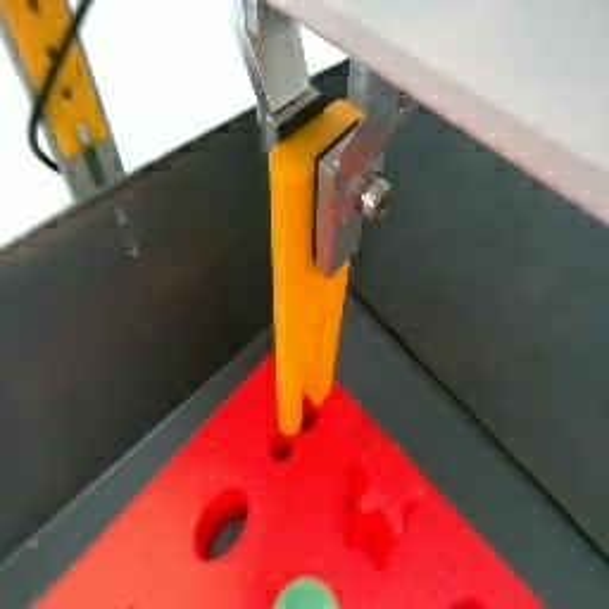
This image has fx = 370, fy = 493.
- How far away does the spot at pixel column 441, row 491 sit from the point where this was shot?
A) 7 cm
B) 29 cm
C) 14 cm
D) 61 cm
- B
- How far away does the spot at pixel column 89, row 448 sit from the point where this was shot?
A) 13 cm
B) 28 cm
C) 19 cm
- B
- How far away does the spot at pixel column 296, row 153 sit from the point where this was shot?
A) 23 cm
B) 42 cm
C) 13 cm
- C
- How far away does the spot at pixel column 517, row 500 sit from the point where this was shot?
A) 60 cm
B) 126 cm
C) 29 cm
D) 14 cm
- C
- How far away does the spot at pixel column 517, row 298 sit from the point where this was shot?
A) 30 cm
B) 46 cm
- A
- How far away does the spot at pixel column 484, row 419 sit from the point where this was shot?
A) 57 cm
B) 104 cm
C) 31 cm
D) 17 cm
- C
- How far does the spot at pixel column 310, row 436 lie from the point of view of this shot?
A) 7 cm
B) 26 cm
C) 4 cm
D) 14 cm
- B
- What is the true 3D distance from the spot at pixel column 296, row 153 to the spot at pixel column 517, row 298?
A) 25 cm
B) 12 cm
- A
